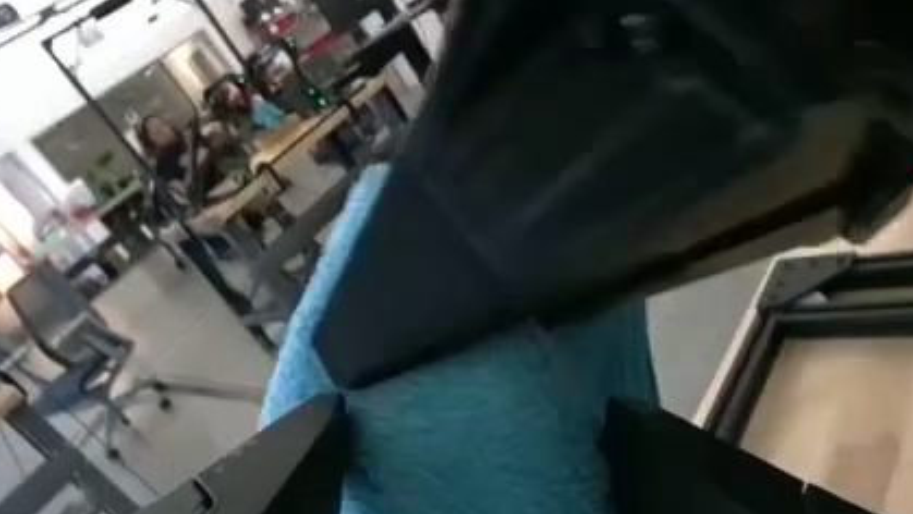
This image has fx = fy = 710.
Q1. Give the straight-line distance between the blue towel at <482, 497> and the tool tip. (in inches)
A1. ~0.6 in

